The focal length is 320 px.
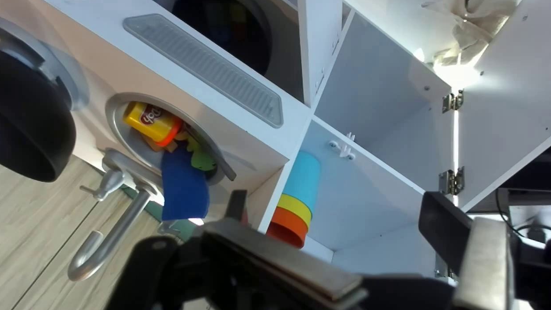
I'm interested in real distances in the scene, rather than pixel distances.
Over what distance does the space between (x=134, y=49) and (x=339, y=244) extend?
501 millimetres

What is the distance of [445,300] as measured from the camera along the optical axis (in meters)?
0.079

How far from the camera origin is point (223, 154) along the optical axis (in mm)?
382

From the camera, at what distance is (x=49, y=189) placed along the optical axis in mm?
1404

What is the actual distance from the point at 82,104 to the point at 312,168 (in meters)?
0.308

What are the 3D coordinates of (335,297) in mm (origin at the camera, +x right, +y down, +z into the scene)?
(14, 34, 77)

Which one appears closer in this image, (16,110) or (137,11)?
(16,110)

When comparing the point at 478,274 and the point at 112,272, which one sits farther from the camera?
the point at 112,272

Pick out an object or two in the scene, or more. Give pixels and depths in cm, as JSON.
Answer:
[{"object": "sink", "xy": [114, 120], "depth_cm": 40.9}, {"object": "yellow tub", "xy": [151, 120], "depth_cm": 38.1}, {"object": "faucet", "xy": [123, 227], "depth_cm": 45.6}]

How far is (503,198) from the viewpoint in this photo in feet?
5.839

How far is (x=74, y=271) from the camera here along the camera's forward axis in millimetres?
434

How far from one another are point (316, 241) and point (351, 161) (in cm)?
27.2

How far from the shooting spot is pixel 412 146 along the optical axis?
64.4 centimetres

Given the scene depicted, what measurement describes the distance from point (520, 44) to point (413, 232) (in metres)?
0.306

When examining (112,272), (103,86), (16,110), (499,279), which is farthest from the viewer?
(112,272)

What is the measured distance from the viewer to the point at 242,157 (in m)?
0.373

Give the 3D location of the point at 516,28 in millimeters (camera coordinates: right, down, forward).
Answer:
(359, -187, 485)

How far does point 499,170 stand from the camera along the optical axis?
39.0 cm
